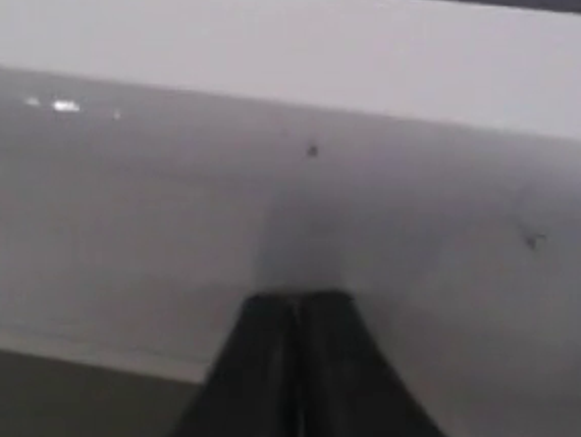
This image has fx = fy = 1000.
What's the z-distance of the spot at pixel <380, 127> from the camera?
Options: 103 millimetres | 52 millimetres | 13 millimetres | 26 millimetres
103 millimetres
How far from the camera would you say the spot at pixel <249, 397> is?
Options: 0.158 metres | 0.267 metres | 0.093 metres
0.093 metres
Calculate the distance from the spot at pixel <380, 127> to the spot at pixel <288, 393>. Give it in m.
0.028 metres
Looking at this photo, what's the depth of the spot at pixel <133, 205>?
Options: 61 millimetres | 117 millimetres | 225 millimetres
117 millimetres
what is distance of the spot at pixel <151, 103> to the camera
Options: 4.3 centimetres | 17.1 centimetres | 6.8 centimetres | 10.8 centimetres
10.8 centimetres
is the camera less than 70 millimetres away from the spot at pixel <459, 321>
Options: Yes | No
No
